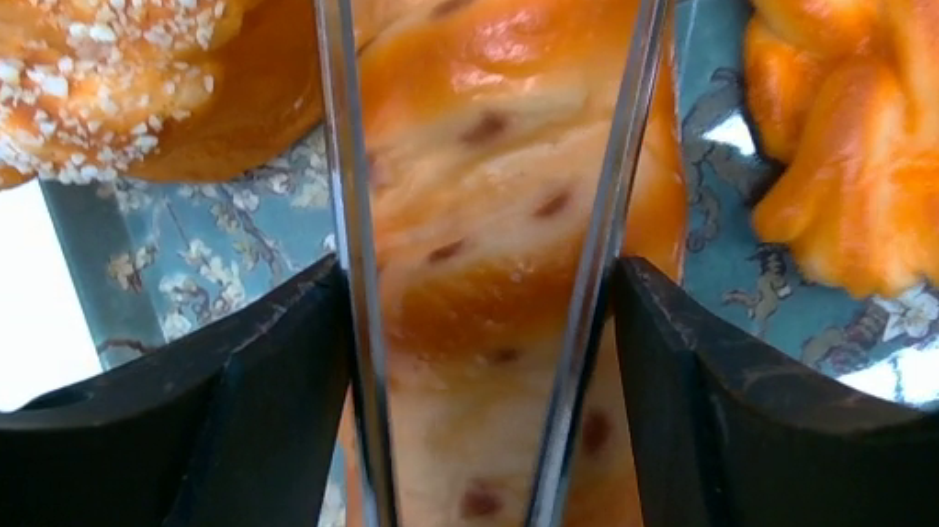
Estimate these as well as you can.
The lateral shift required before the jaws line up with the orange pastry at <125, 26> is 7.0 cm to the left.
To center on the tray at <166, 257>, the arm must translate left.
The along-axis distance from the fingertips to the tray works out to 4.5 cm.
